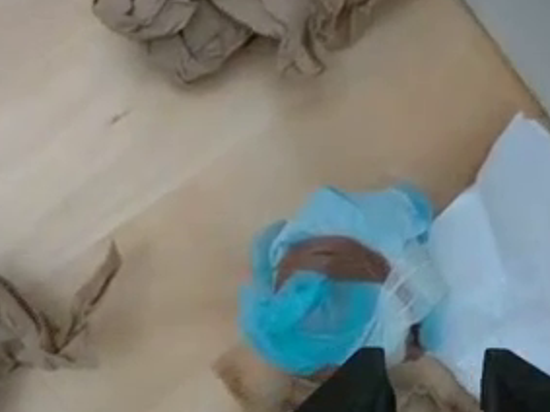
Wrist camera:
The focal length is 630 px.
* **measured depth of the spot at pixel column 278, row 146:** 18 cm.
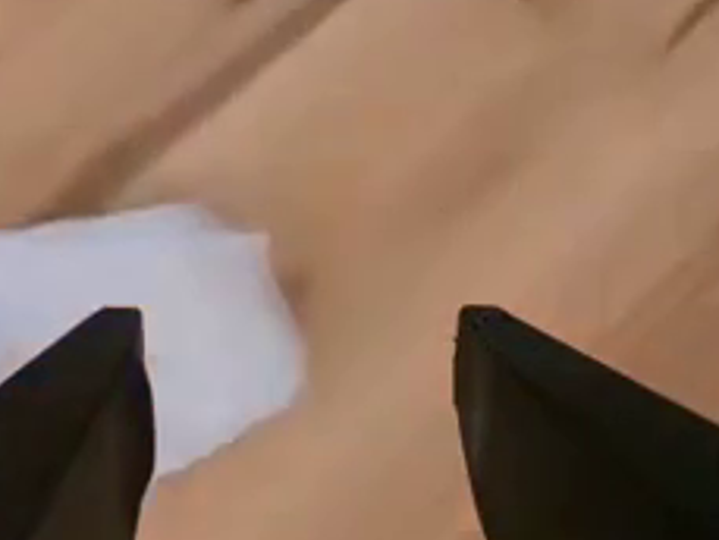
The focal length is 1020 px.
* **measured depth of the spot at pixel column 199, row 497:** 27 cm.
